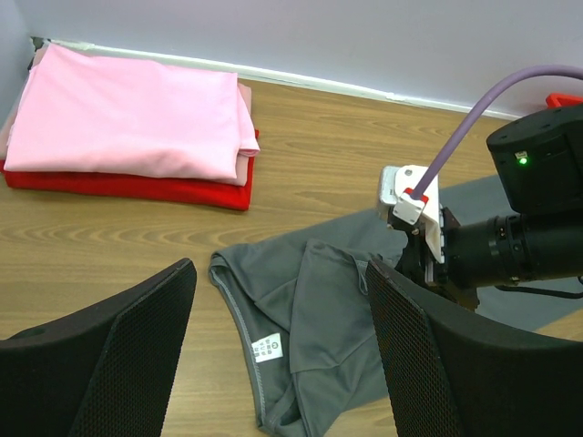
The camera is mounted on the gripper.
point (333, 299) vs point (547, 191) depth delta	0.178m
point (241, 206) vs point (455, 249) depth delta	0.148m
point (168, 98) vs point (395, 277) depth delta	0.332m
